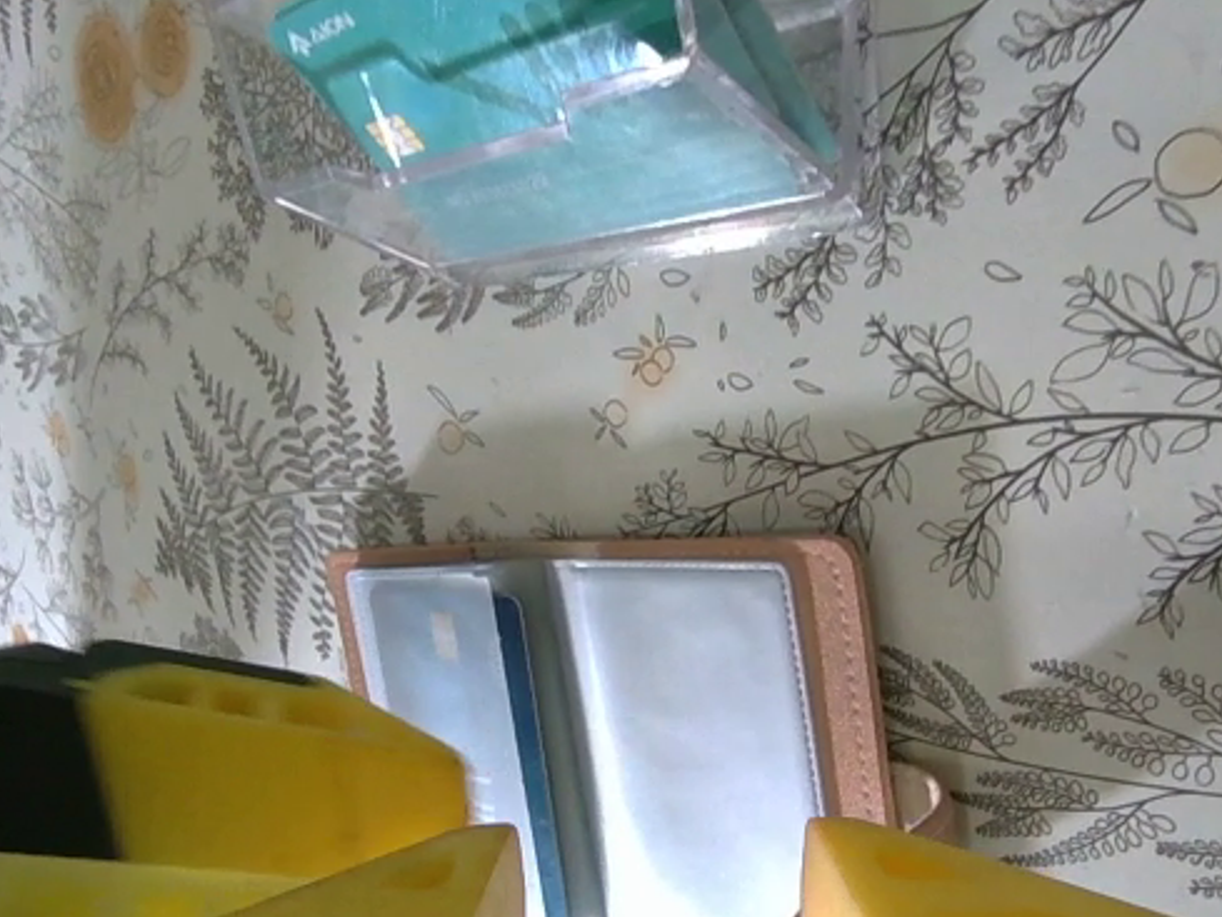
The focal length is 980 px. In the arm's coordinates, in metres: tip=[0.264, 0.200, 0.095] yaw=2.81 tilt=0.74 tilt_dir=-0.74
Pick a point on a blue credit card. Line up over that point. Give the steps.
Blue credit card: pixel (526, 773)
Where the gripper would land: (993, 646)
Error right in the image ~ -0.095 m
Error up in the image ~ -0.043 m
Image right, in the arm's axes = (cos(yaw), sin(yaw)) = (cos(2.81), sin(2.81)) = (-0.946, 0.326)
Image up, in the arm's axes = (-sin(yaw), cos(yaw)) = (-0.326, -0.946)
Move = error right * image right + error up * image up = -0.095 * (-0.946, 0.326) + (-0.043) * (-0.326, -0.946) = (0.104, 0.010) m
Goal = tip + move = (0.264, 0.200) + (0.104, 0.010) = (0.368, 0.210) m
Distance to move = sqrt(0.104**2 + 0.010**2) = 0.104 m
Lined up before the move (within 0.02 m)? 0.104 >= 0.02, so no
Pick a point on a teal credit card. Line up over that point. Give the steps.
Teal credit card: pixel (473, 26)
Where the gripper would land: (993, 646)
Error right in the image ~ -0.069 m
Error up in the image ~ 0.098 m
Image right, in the arm's axes = (cos(yaw), sin(yaw)) = (cos(2.81), sin(2.81)) = (-0.946, 0.326)
Image up, in the arm's axes = (-sin(yaw), cos(yaw)) = (-0.326, -0.946)
Move = error right * image right + error up * image up = -0.069 * (-0.946, 0.326) + 0.098 * (-0.326, -0.946) = (0.033, -0.115) m
Goal = tip + move = (0.264, 0.200) + (0.033, -0.115) = (0.297, 0.085) m
Distance to move = sqrt(0.033**2 + (-0.115)**2) = 0.120 m
Lined up before the move (within 0.02 m)? 0.120 >= 0.02, so no
